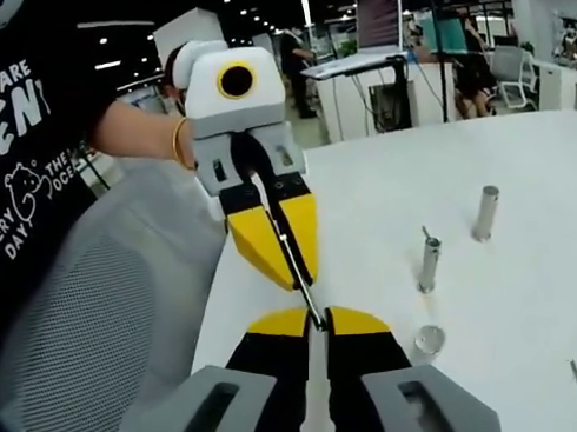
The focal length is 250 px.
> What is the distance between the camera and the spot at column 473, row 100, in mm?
1535 mm
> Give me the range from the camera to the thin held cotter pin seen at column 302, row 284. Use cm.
11.4 cm
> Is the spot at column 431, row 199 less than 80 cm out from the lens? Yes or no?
yes
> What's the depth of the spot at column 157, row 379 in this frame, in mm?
213 mm
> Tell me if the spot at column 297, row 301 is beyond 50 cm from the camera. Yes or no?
no
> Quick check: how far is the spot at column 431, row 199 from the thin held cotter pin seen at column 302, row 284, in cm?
27.7 cm
